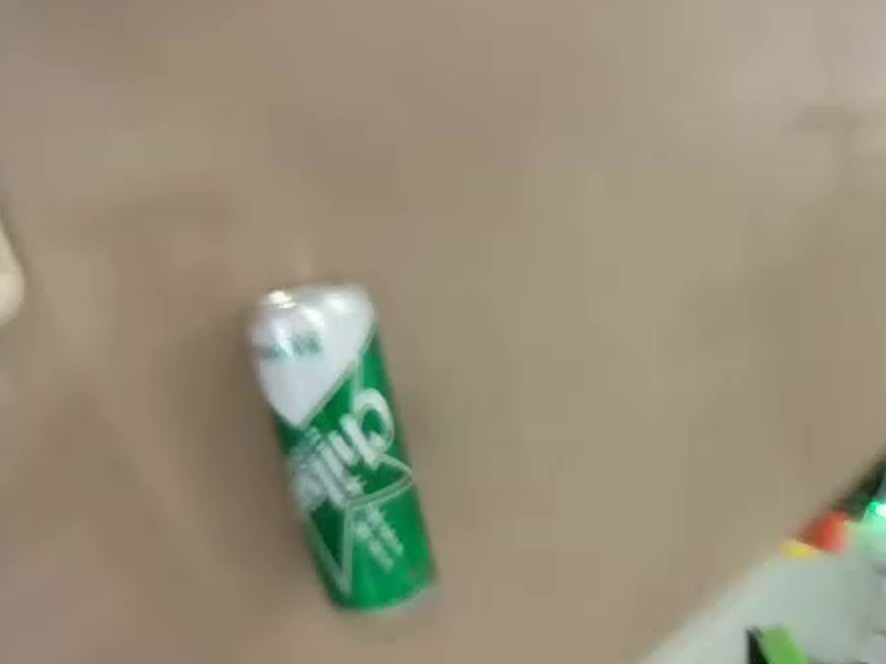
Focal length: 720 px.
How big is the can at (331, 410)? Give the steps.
Physical span ≈ 13.9 cm
Edge pixels: (303, 286), (378, 608)
Span in the image = √((378 − 303)² + (608 − 286)²) = 331 px
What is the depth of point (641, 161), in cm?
38.3
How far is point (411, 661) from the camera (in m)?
0.37
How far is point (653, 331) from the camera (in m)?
0.41
